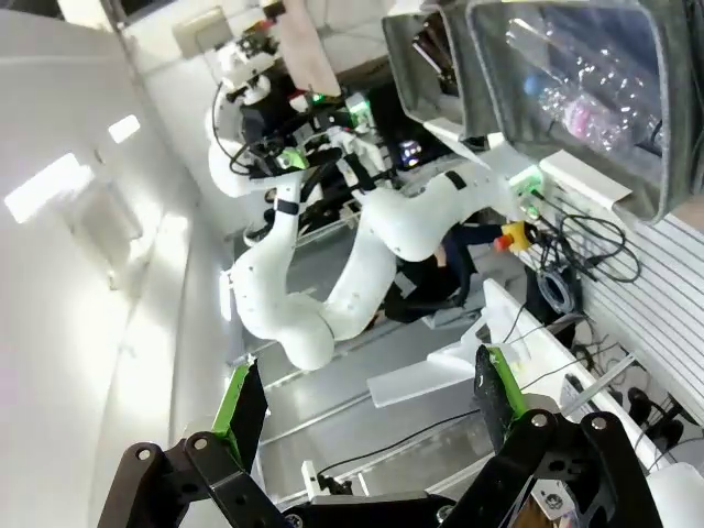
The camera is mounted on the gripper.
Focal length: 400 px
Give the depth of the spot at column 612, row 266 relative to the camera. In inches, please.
~28.1 in
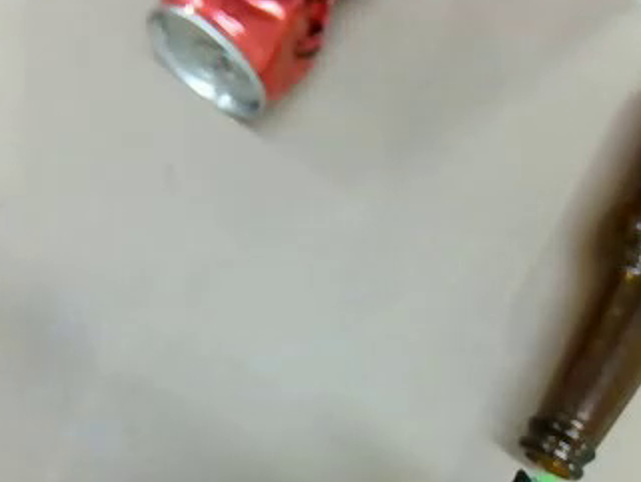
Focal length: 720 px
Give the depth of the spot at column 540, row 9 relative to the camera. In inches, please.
~11.9 in
